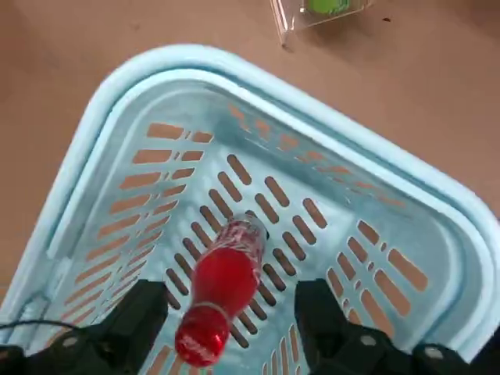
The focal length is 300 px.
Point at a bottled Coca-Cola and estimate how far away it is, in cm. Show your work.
Position in the image: (223, 285)
Edge pixels: (192, 274), (248, 305)
Span in the image = sqrt((248 - 192)^2 + (305 - 274)^2) = 64 px
True span ≈ 4.6 cm
Depth = focal length * true span / span in the image = 300 * 4.6 / 64 = 21.6 cm
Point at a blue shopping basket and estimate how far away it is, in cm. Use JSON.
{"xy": [94, 117], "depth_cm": 15.1}
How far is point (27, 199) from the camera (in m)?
0.362
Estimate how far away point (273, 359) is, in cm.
33.8
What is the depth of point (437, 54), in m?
0.294
